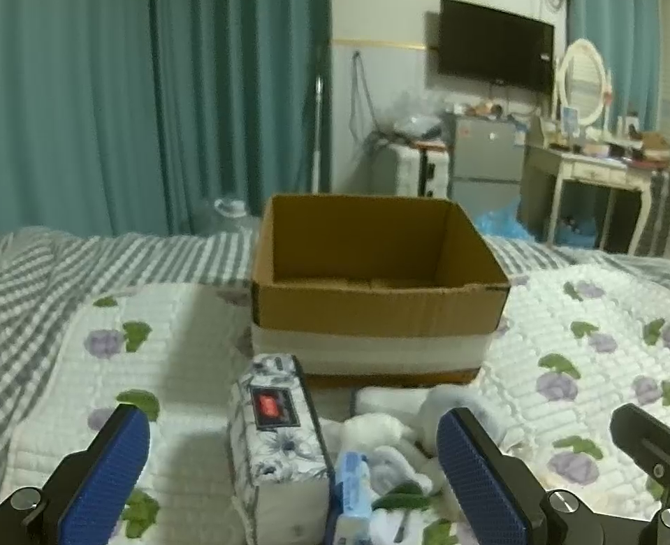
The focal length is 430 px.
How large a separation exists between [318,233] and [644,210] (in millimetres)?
2375

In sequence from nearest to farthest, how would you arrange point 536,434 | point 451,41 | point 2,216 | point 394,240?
point 536,434 < point 394,240 < point 2,216 < point 451,41

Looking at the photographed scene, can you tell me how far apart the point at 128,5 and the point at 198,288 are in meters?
1.713

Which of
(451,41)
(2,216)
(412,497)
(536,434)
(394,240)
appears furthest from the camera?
(451,41)

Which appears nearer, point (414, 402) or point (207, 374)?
point (414, 402)

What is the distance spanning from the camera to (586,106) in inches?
83.29

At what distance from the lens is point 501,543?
70 mm

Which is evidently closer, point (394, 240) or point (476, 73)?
point (394, 240)

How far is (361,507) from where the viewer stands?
0.208 metres

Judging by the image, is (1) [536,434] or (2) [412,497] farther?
(1) [536,434]

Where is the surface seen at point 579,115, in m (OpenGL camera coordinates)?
(1.465, 0.936, -2.134)

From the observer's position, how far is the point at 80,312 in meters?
0.411

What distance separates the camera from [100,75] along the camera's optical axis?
1.285 meters

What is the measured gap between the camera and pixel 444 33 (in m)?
1.943

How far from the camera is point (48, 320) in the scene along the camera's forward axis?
39.1 cm

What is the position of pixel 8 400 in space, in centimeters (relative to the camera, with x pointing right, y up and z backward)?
(-28.1, -10.9, -28.1)

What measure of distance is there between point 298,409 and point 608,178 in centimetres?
233.0

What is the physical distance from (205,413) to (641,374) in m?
0.452

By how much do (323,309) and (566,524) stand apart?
0.268 m

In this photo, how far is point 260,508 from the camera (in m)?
0.202

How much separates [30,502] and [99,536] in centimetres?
1.7

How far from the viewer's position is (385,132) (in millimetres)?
2109

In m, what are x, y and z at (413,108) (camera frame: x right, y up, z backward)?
(0.375, 0.763, -1.888)
